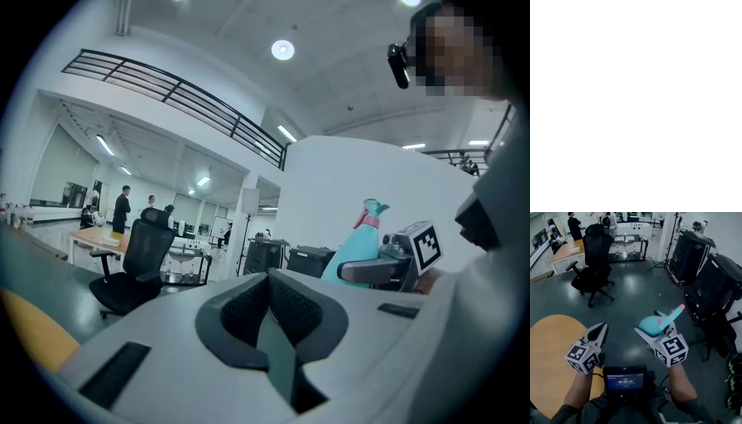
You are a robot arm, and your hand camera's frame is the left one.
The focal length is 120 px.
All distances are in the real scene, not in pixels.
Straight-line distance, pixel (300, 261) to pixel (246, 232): 1.14 m.
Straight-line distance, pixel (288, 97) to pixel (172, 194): 6.15 m.
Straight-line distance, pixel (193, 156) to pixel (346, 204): 3.23 m.
